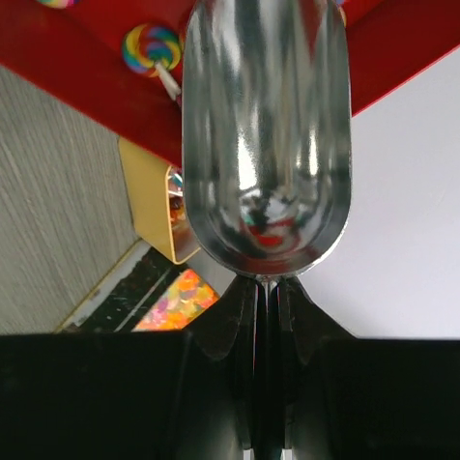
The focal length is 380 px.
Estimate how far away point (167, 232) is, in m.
0.293
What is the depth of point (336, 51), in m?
0.120
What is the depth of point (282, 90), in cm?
12.0
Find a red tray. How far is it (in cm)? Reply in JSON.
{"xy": [385, 48], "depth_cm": 17.1}
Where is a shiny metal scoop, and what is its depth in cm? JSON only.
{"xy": [267, 167], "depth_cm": 12.2}
